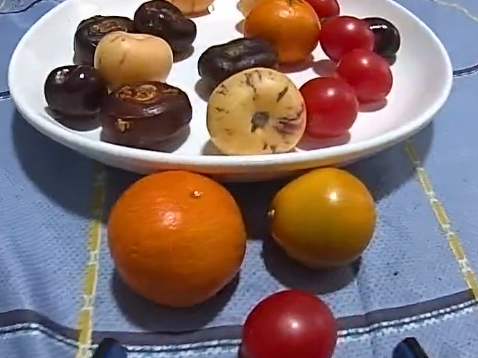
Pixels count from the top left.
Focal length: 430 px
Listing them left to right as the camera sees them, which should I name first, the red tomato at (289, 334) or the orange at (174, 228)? the orange
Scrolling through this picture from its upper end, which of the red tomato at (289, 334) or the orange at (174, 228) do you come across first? the orange
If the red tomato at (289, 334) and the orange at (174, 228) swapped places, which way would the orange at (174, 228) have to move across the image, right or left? right
